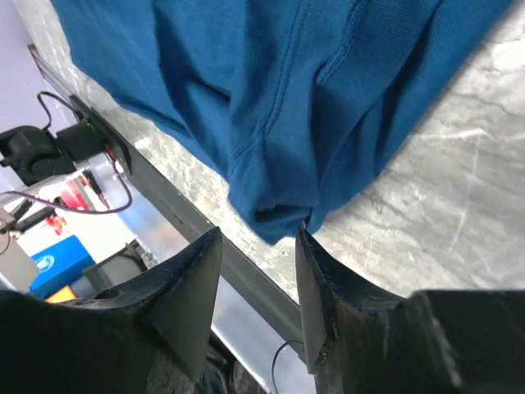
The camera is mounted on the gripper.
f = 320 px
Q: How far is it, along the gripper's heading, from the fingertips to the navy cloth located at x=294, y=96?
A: 1.4 inches.
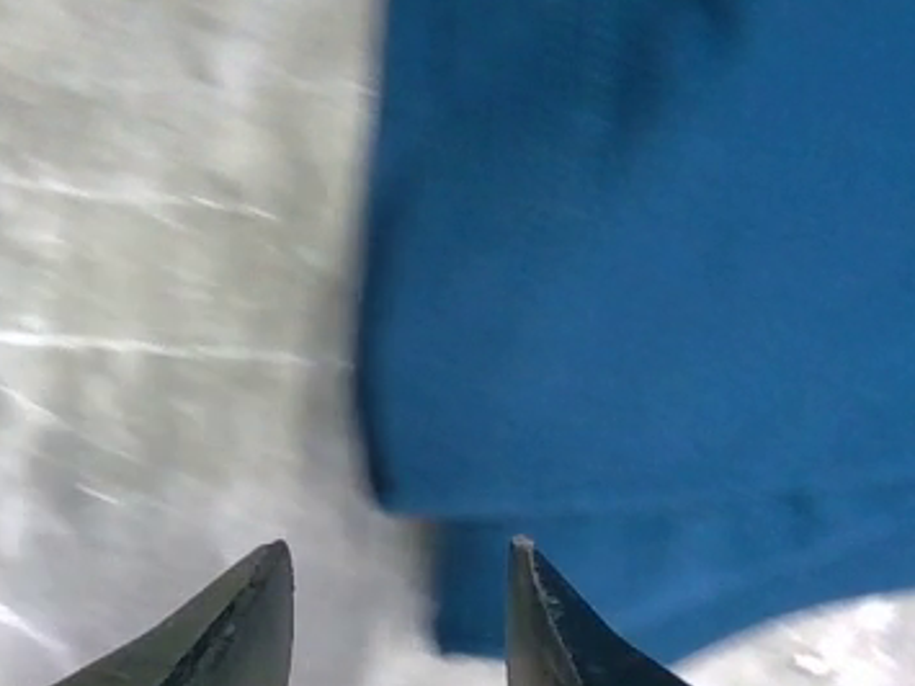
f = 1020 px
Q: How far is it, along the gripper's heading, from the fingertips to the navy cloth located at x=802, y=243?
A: 2.1 inches.
